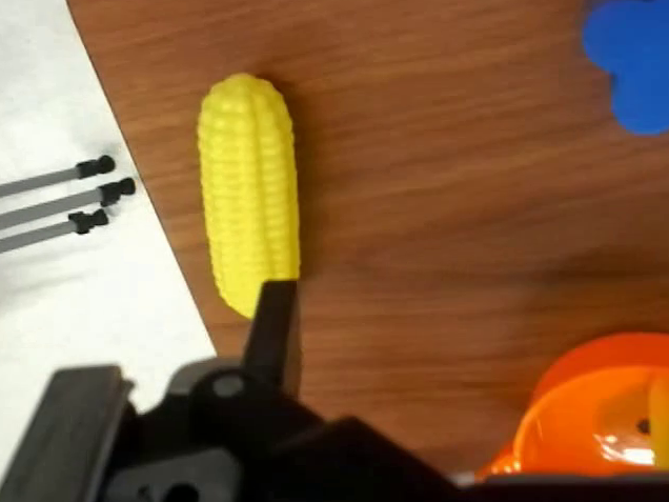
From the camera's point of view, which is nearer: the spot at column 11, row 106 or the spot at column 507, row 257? spot at column 507, row 257
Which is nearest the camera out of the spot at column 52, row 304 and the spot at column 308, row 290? spot at column 308, row 290
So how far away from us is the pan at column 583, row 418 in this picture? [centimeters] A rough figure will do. 28
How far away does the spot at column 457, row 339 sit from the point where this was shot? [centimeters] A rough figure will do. 29
